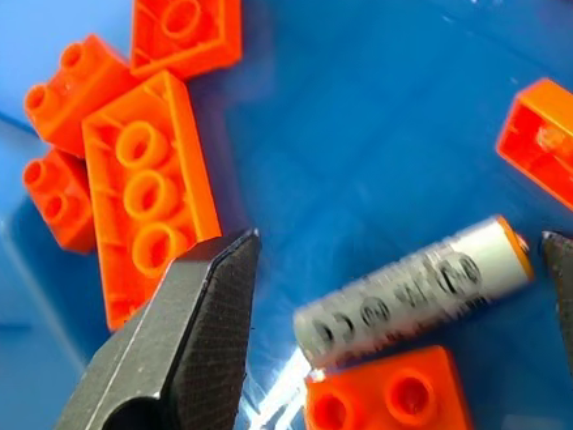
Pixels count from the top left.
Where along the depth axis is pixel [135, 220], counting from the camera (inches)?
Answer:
5.3
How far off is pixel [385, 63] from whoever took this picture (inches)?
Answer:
5.2
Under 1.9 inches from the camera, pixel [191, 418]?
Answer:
No
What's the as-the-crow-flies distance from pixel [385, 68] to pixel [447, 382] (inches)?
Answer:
3.1
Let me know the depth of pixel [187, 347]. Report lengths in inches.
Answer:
2.6
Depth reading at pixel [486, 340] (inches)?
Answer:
4.1
